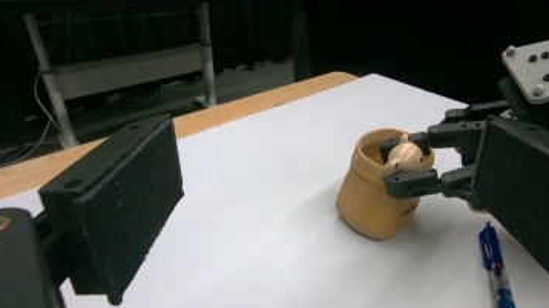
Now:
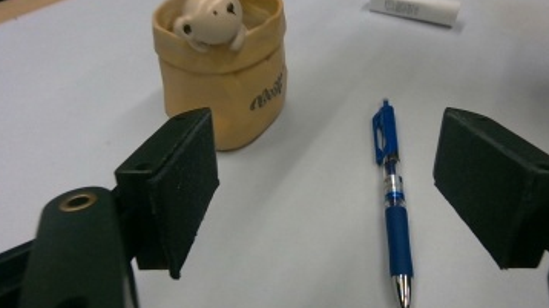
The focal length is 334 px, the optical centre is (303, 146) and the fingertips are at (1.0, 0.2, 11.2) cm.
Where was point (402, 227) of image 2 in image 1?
out of view
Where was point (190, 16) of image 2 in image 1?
[400, 159]
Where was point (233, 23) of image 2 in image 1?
[418, 167]
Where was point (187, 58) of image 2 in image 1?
[380, 179]
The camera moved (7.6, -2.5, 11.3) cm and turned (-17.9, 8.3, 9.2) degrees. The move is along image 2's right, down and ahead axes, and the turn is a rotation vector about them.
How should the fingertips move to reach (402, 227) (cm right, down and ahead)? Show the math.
Match in image 1: out of view, so can't triangulate
Depth ~ 17.5 cm
Right of the camera = (x - centre x) * depth / focal length = (402 - 303) * 17.5 / 334 = 5.2 cm
Down from the camera = (y - centre y) * depth / focal length = (227 - 146) * 17.5 / 334 = 4.2 cm
Offset = (right, down, depth) - fingertips = (5.2, 4.2, 17.5) - (1.0, 0.2, 11.2) = (4.2, 4.0, 6.3) cm
Between the fingers? no
